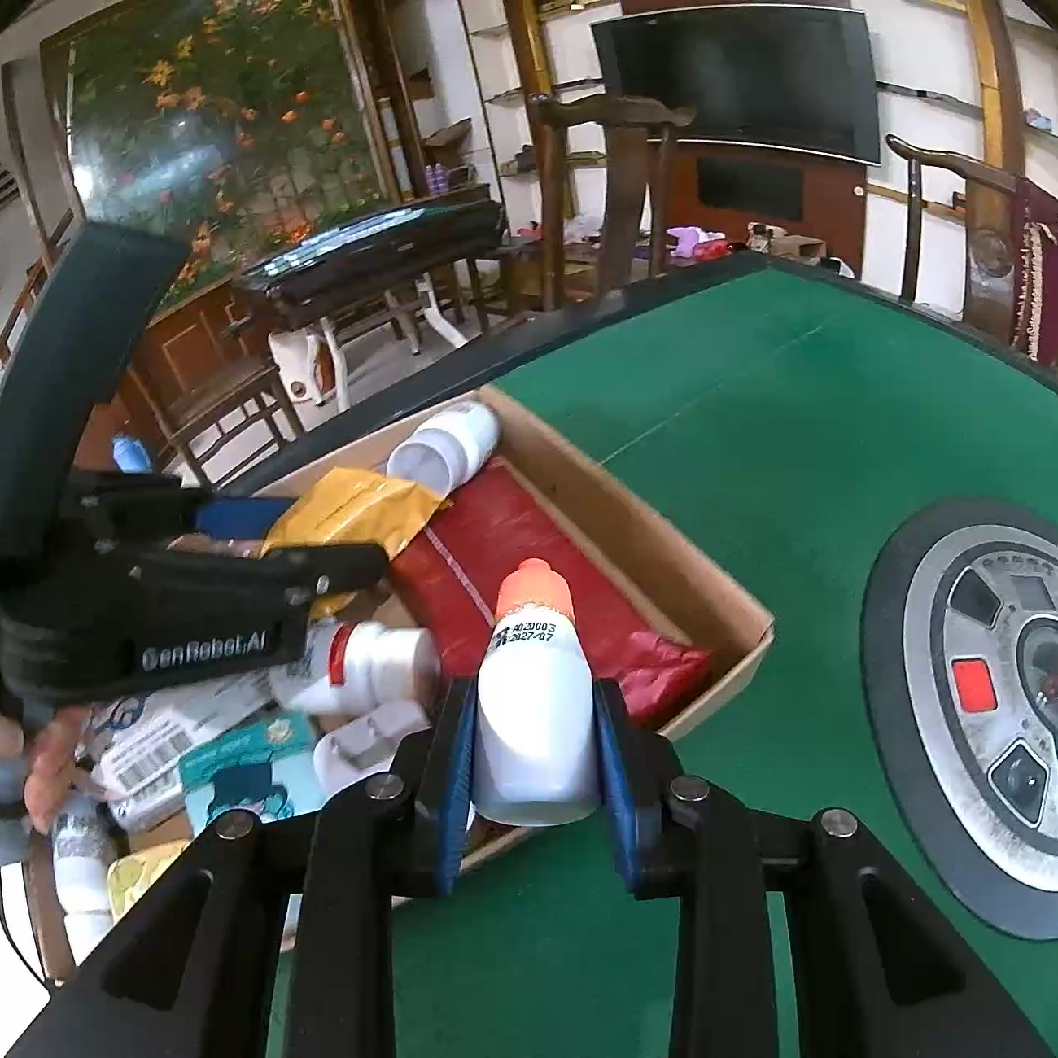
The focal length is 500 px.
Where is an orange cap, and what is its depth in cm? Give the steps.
Pixel: (535, 592)
Endpoints: (500, 589), (569, 589)
Size in pixels = 569 - 500 = 69 px
Physical size ≈ 1.8 cm
Depth = focal length · physical size / size in pixels = 500 · 1.8 / 69 = 13.0 cm
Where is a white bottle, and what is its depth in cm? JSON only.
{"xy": [373, 660], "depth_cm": 15.4}
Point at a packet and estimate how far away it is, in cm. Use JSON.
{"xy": [348, 512], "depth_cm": 17.9}
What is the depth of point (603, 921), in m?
0.120
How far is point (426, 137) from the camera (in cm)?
231.3
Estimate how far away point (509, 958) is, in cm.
11.6
